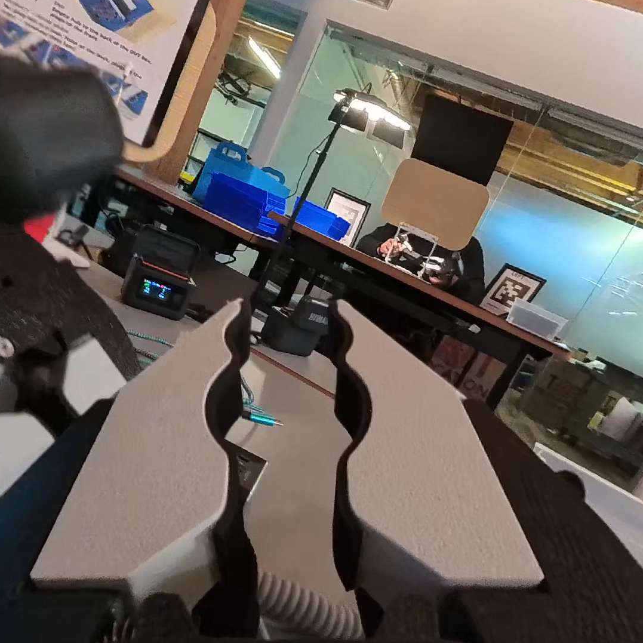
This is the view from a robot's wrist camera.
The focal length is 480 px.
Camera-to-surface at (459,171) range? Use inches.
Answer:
67.7 inches
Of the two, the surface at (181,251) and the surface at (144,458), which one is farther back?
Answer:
the surface at (181,251)
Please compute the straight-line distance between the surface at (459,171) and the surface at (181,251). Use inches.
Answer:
53.4 inches
